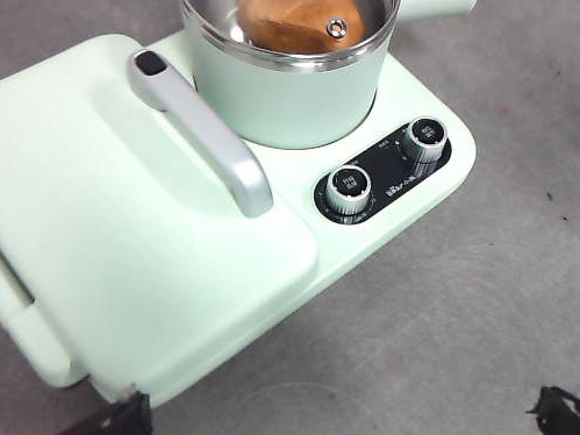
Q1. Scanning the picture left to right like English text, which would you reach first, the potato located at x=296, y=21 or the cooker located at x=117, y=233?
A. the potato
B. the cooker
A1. B.

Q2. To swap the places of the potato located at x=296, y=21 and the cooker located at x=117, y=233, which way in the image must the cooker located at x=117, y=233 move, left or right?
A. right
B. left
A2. A.

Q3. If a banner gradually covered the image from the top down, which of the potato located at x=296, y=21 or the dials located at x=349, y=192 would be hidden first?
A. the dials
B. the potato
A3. B.

